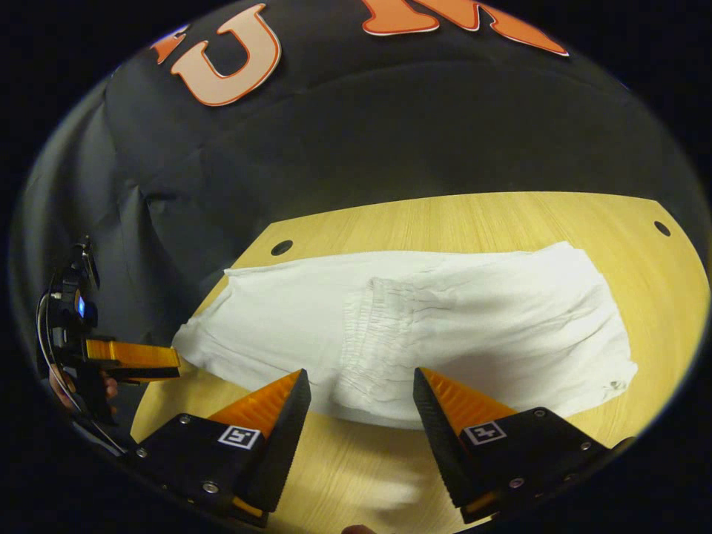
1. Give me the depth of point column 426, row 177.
Somewhere near 379 mm.
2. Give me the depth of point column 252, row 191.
Somewhere near 474 mm.
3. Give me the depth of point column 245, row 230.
Somewhere near 579 mm.
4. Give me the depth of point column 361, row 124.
Somewhere near 307 mm.
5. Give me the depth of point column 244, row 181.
Somewhere near 449 mm.
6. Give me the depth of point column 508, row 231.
Somewhere near 357 mm.
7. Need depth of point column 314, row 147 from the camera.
Close to 362 mm.
